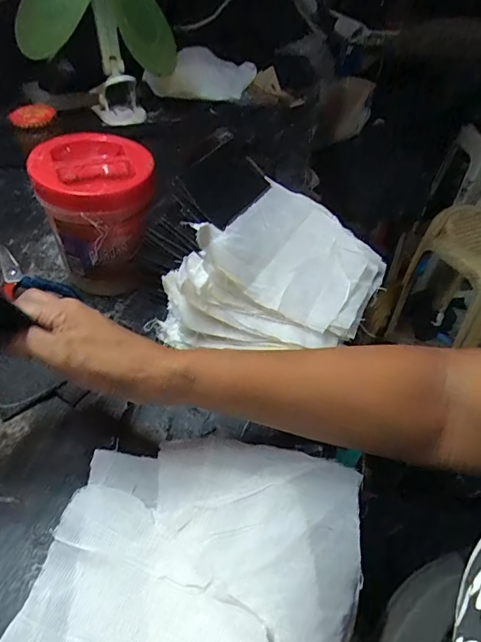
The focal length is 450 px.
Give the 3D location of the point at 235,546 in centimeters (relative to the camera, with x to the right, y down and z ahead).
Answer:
(-0.4, 15.9, 32.0)

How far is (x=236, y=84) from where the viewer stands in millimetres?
933

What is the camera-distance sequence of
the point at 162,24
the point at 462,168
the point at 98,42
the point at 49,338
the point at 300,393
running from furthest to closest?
the point at 462,168 → the point at 98,42 → the point at 162,24 → the point at 300,393 → the point at 49,338

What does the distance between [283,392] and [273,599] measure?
0.440ft

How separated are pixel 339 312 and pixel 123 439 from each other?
24.4 centimetres

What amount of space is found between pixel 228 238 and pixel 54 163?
0.190m

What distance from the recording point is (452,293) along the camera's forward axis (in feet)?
5.053

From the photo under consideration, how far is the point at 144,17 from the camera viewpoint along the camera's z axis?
678 mm

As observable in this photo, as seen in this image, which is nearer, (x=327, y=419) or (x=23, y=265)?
(x=327, y=419)

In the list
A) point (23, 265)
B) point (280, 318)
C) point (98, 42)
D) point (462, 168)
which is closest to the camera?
point (280, 318)

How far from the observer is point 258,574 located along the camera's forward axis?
307mm

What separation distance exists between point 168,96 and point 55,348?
2.519 feet

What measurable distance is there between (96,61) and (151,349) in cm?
73.3

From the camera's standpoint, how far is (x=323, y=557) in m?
0.329

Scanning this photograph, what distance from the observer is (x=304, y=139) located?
1181 millimetres

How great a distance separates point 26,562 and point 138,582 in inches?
3.24

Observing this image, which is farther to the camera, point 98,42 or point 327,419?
point 98,42

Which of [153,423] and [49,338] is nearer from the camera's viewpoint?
[49,338]

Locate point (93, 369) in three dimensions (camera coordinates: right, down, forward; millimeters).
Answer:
(-93, 31, 289)

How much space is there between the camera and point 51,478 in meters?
0.362

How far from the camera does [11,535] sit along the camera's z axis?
32.9 centimetres

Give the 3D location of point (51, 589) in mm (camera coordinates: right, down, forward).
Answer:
(-126, 178, 302)

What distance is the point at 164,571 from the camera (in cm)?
30.6
